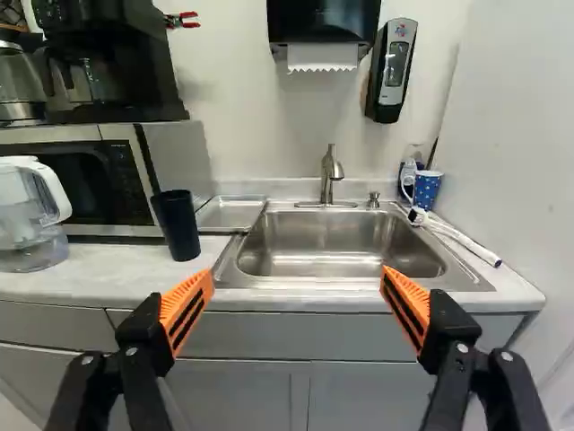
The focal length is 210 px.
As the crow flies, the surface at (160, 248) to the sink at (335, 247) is 58.4 cm.
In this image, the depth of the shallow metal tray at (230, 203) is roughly 86.3 cm.
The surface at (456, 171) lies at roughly 66.4 cm from the camera.
